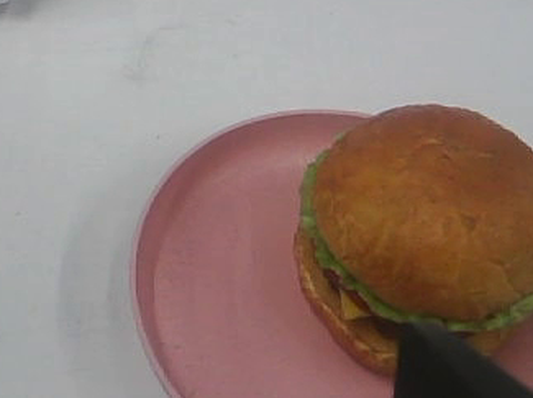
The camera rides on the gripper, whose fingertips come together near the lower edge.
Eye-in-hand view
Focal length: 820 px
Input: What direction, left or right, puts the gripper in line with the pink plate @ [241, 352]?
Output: right
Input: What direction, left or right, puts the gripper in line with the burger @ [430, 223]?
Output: right
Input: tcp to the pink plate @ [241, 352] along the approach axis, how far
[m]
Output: 0.226 metres
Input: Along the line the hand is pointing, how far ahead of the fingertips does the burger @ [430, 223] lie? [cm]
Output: 19.3 centimetres
